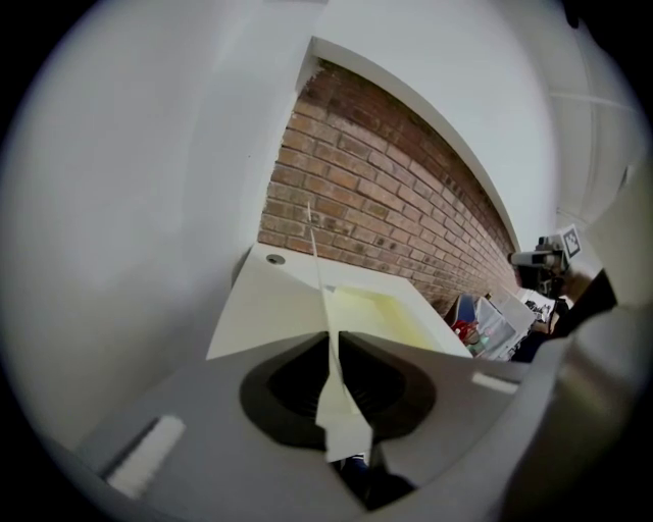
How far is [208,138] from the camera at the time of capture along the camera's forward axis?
0.184 meters

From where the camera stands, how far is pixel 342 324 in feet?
1.244

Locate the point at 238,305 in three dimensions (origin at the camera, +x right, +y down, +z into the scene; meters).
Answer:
(-0.199, 0.102, 0.298)

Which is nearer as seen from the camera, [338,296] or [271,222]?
[338,296]

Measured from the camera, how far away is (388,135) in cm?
45.4

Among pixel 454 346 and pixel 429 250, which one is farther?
pixel 429 250

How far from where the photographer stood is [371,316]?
1.463ft

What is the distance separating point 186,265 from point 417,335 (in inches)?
24.72

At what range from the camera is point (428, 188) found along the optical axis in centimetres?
58.7

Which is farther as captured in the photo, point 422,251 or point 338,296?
point 422,251

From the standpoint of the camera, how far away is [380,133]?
447 mm

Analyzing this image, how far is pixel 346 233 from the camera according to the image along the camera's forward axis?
62.1 cm

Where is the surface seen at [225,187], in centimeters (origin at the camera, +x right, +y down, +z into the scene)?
(-21.7, -15.1, 26.9)

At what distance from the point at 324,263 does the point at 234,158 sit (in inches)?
18.71

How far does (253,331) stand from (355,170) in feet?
1.878

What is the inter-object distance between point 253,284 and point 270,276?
0.210ft

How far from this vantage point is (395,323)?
442mm

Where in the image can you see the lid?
[342,413]
